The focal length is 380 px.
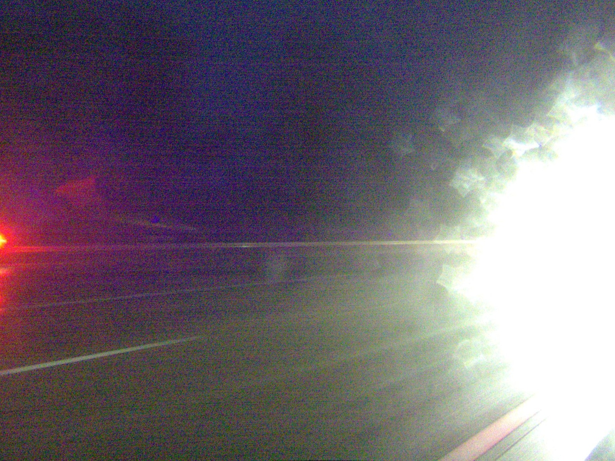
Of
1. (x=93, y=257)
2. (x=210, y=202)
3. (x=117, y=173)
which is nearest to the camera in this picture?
(x=93, y=257)

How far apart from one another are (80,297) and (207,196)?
51403 mm

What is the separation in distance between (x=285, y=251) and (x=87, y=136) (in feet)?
68.4

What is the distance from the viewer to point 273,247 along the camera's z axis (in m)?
29.0

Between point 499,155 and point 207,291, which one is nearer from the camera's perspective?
point 207,291

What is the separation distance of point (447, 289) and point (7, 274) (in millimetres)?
12323

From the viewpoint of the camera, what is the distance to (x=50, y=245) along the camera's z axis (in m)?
22.1

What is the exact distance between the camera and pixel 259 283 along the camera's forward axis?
33.3 ft

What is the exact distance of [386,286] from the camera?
9593 mm

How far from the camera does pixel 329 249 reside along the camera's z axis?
103ft

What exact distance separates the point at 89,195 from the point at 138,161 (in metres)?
5.16

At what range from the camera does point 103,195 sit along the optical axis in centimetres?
3264

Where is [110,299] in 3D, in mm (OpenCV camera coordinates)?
(-3925, 1318, 7852)

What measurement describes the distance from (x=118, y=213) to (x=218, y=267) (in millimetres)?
25047

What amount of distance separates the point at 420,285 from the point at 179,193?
125 feet

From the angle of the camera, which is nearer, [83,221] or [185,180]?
[83,221]

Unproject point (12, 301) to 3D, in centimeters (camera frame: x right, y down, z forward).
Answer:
(-540, 125, 729)

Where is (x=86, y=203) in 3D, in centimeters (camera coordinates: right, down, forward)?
(-1934, -226, 3449)

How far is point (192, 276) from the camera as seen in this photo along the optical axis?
11.1 meters

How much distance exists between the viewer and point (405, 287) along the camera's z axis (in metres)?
9.28

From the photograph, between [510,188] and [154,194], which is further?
[510,188]

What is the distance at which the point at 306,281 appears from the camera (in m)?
10.3

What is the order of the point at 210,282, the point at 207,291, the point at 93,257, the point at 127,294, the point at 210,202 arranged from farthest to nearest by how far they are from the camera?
the point at 210,202 → the point at 93,257 → the point at 210,282 → the point at 207,291 → the point at 127,294
